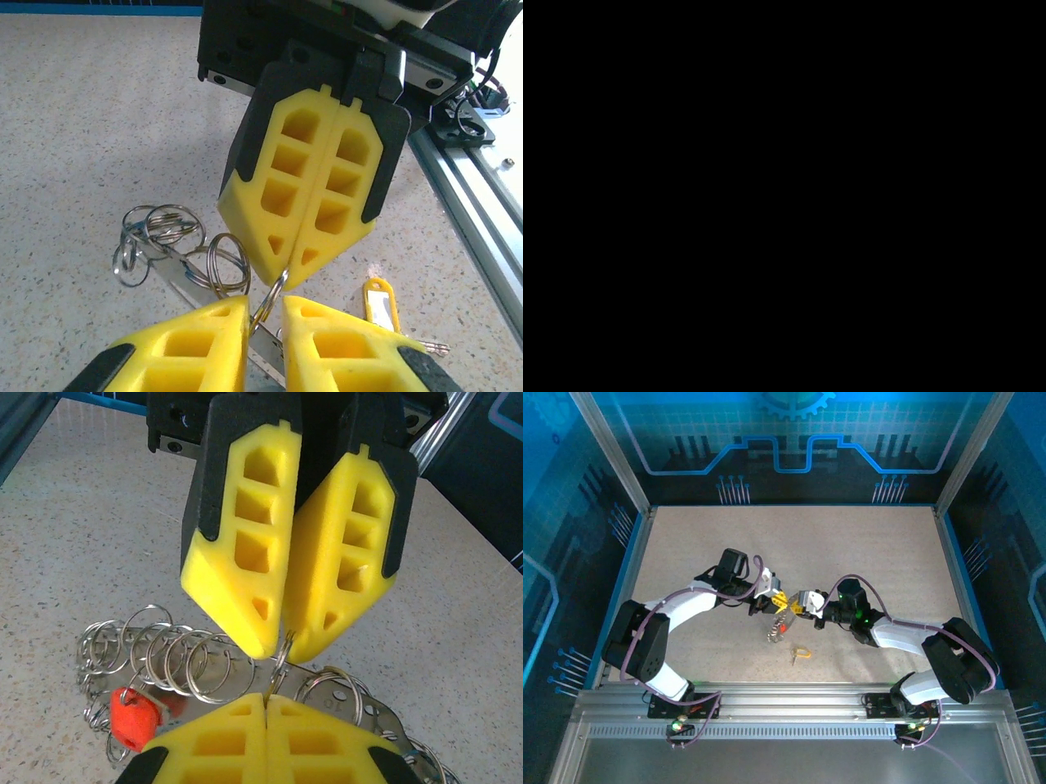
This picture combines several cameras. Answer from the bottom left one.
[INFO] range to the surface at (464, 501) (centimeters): 64.2
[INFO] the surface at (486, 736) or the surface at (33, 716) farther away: surface at (486, 736)
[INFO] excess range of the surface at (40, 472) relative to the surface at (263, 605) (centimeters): 25.8
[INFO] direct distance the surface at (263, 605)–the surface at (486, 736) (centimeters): 29.1
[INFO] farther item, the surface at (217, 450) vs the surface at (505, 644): surface at (505, 644)
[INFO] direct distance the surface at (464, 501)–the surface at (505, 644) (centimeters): 38.4
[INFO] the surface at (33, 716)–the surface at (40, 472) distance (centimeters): 27.6
